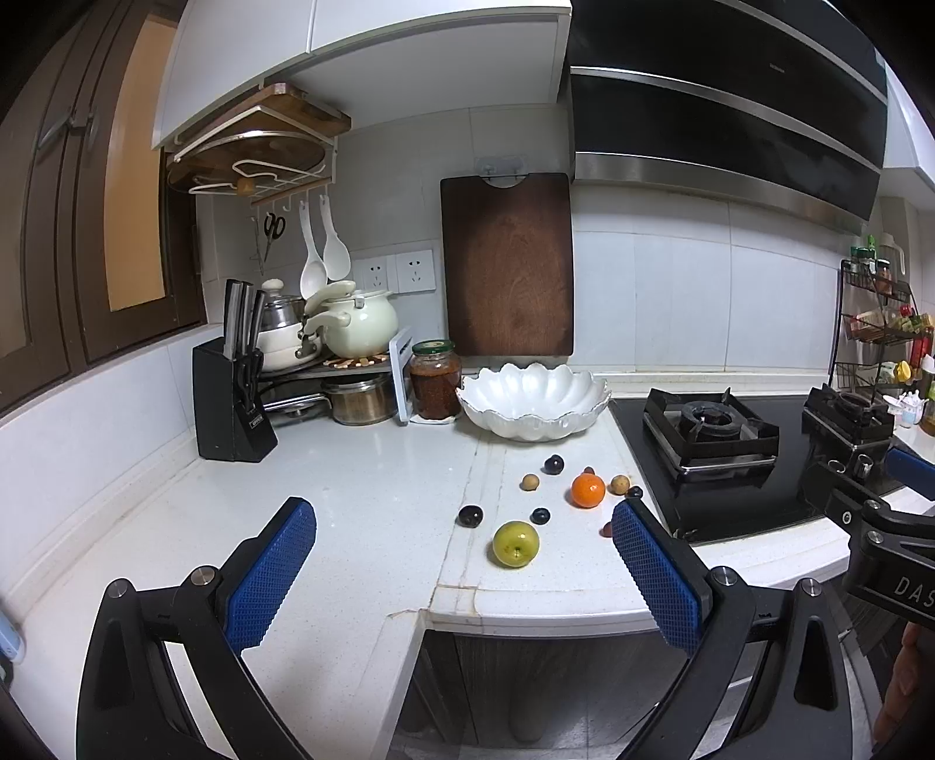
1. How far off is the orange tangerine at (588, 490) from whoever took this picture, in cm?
Approx. 41.2 cm
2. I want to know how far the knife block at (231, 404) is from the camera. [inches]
Approx. 21.0 in
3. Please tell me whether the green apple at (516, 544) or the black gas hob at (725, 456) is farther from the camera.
The black gas hob
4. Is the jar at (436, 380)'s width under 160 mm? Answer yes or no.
Yes
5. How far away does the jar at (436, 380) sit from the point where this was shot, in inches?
Approx. 26.4 in
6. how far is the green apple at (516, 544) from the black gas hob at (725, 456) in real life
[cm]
Approx. 36.1 cm
